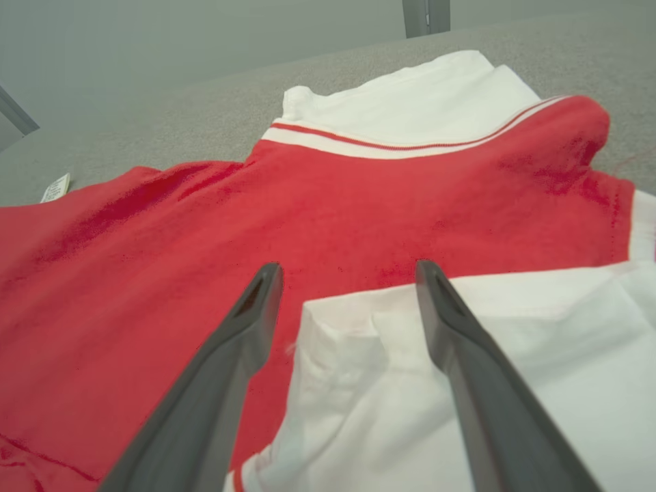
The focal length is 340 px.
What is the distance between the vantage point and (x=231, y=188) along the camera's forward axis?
182 millimetres

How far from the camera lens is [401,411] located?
9.5cm

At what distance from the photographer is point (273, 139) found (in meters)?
0.197

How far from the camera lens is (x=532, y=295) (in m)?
0.103

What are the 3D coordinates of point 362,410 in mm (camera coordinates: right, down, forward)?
(10, 48, 97)

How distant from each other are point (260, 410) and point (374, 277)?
62 millimetres

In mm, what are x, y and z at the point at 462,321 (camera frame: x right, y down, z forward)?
(33, 18, 82)

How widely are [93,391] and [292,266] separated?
0.100 m

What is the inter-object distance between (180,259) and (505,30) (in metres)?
0.292

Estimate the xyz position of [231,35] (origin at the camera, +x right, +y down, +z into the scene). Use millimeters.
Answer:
(-178, -391, 621)

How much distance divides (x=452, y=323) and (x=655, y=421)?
0.207ft

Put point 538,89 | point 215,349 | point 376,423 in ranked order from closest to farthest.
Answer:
point 215,349 < point 376,423 < point 538,89

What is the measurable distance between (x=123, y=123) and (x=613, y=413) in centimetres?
41.7

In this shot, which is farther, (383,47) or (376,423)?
(383,47)

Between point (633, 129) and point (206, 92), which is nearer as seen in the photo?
point (633, 129)

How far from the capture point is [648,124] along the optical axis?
0.152 metres

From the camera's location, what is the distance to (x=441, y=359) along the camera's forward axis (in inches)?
3.29

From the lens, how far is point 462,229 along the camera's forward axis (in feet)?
0.410

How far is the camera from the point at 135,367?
144 mm

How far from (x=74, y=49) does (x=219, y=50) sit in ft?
1.083

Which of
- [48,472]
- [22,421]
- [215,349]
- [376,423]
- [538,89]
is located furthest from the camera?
[538,89]

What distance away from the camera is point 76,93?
0.789 metres

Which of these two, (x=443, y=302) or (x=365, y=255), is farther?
(x=365, y=255)
